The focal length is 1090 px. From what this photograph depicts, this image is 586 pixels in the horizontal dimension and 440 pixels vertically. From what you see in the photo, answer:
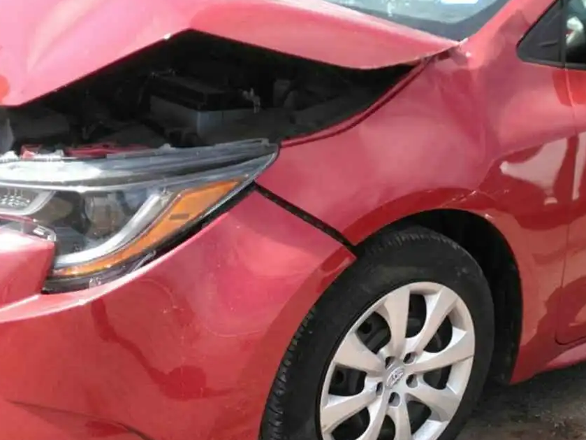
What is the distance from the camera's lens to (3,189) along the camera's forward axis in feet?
8.05

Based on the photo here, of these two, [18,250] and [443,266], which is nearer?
[18,250]

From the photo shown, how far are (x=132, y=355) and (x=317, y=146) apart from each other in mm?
633

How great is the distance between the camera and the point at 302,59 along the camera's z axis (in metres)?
2.52

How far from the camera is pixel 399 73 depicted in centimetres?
269

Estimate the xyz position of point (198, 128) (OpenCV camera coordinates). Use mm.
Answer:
(-218, -210, 2600)

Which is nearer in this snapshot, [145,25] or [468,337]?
[145,25]

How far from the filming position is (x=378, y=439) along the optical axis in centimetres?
282

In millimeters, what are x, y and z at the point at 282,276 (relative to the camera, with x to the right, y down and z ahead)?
(-22, 125, 2418)

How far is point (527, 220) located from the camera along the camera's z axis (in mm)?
2879

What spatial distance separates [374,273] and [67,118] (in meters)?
0.84

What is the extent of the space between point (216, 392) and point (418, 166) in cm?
73

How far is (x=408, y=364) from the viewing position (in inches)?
109

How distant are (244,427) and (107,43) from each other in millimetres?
895

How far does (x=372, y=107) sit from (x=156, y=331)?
0.76 metres

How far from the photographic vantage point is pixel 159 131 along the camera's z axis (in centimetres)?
266

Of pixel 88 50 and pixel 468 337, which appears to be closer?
pixel 88 50

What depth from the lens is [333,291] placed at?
2.55m

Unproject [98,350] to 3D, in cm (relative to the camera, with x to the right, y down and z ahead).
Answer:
(-40, 27, 230)

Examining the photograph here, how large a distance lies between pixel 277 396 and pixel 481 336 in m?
0.66

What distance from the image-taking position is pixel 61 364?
230 centimetres
